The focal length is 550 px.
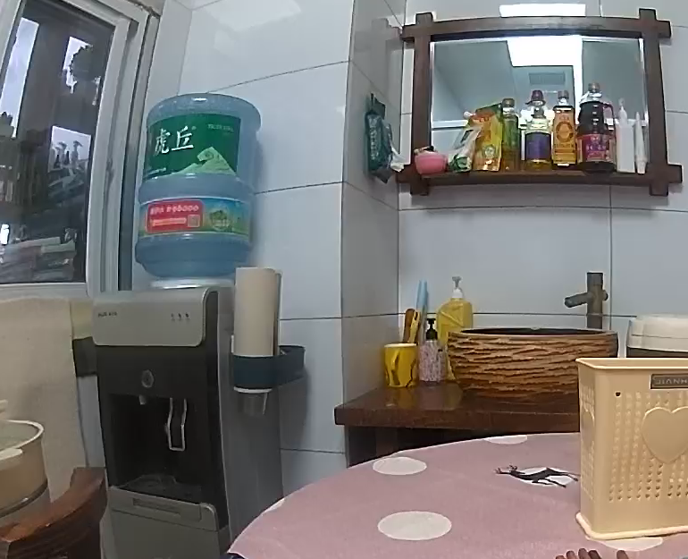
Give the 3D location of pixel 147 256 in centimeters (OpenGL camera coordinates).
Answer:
(-41.6, 6.4, -111.2)

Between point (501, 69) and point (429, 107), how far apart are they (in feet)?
0.793

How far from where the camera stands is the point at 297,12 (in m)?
1.284

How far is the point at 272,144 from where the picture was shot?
4.198 feet

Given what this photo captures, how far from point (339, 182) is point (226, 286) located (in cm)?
35.0

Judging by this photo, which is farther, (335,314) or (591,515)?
(335,314)

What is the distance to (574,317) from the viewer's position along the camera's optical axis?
1375mm

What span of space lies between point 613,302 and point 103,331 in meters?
1.251

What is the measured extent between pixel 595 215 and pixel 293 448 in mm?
985

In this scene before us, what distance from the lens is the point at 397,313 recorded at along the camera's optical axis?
5.025 feet

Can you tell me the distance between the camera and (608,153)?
1.252 meters

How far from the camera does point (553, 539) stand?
0.406 m

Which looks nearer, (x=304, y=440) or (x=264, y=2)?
(x=304, y=440)

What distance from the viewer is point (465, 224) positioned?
1.502m

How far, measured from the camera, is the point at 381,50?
4.697 feet

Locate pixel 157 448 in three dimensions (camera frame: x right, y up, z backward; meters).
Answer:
(-0.401, -0.325, -1.061)

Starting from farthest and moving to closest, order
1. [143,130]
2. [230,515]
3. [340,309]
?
[143,130] > [340,309] > [230,515]

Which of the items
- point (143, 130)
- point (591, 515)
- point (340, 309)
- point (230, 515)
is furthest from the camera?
point (143, 130)

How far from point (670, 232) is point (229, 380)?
3.822ft

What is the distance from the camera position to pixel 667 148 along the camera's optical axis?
129.6 centimetres

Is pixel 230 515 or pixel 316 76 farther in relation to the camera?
pixel 316 76

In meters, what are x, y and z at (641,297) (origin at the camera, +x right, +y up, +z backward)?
(0.785, -0.024, -1.307)

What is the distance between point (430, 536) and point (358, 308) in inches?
33.74
